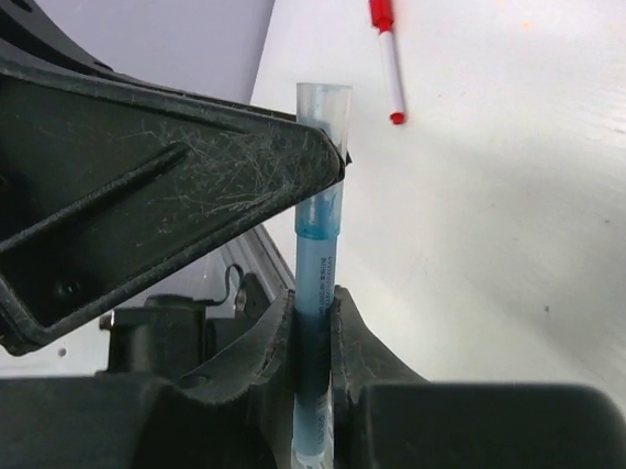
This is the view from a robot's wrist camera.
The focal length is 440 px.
How far is pixel (81, 29) located from pixel (2, 286)? Roughly is fine. Use a full sentence. Answer: Measured in 3D, the distance from pixel (81, 29) to pixel (2, 286) is 52 centimeters.
Guess how far pixel (321, 176) is from the lens. Roughly is fine. Use a full sentence. Answer: From the lens, pixel (321, 176) is about 11 centimeters away.
What distance is there between pixel (500, 263) and pixel (321, 176)? Roughly is fine. Use a full sentence. Answer: The direct distance between pixel (500, 263) and pixel (321, 176) works out to 14 centimeters.
distance pixel (78, 368) and pixel (309, 31)
Roughly is fine. Use a full sentence. Answer: Between pixel (78, 368) and pixel (309, 31), the distance is 38 centimeters.
please estimate depth for pixel (81, 29)
Roughly is fine. Use a full sentence. Answer: Pixel (81, 29) is at a depth of 52 centimeters.
